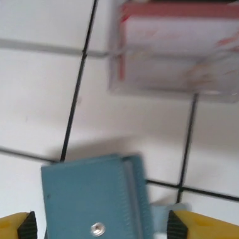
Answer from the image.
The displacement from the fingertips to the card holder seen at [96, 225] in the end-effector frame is 0.2 cm left, 6.9 cm down and 6.4 cm forward.
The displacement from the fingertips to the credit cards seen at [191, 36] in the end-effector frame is 6.1 cm right, 5.7 cm up and 10.7 cm forward.
